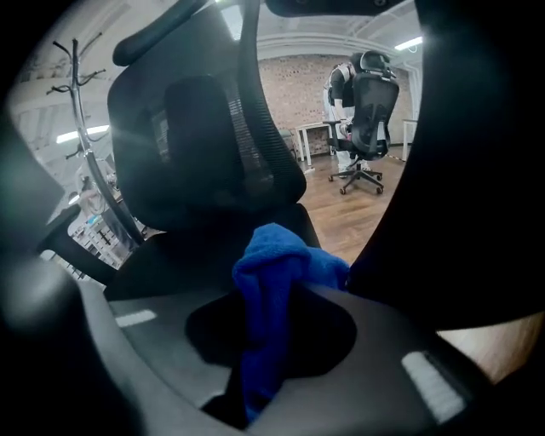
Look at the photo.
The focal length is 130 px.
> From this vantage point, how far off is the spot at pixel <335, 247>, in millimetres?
Looks like 754 millimetres.
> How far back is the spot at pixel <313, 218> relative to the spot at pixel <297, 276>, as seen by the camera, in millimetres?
The spot at pixel <313, 218> sits 954 millimetres further back.
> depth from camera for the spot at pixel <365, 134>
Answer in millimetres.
818 millimetres from the camera.
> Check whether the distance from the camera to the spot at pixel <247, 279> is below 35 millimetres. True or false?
false
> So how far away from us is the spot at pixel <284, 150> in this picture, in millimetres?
199 millimetres.
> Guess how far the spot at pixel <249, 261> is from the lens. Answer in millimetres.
Maybe 79 millimetres.
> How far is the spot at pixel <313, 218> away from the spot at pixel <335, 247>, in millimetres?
My estimate is 340 millimetres.
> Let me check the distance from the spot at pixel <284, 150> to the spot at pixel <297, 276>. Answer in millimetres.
About 189 millimetres.
